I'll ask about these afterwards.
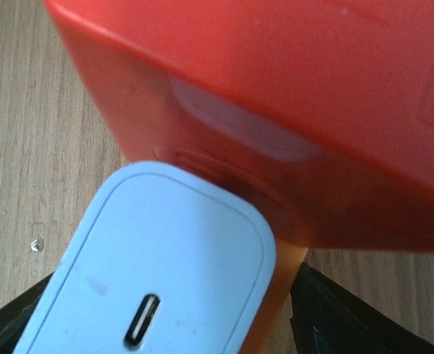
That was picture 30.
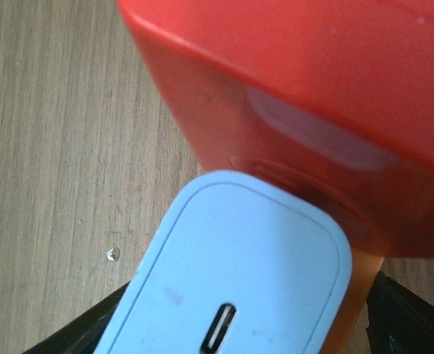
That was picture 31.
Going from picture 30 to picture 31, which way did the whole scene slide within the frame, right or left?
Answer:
Right.
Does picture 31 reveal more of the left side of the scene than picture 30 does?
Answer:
Yes.
